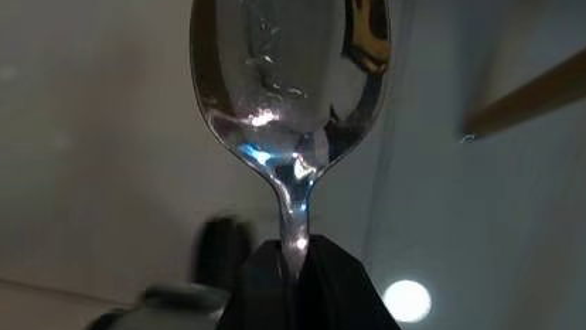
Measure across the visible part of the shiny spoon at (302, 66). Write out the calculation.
True span ~ 4.2 cm
Opposite edges: (191, 66), (387, 66)
Apparent span = 387 - 191 = 196 px
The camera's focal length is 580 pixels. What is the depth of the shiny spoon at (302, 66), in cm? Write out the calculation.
Depth = focal length * true span / apparent span = 580 * 4.2 / 196 = 12.4 cm
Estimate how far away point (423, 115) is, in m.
0.650
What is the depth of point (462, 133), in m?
0.643
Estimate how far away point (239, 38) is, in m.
0.121
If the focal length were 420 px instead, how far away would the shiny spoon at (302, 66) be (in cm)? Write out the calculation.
Depth = focal length * true span / apparent span = 420 * 4.2 / 196 = 9.0 cm
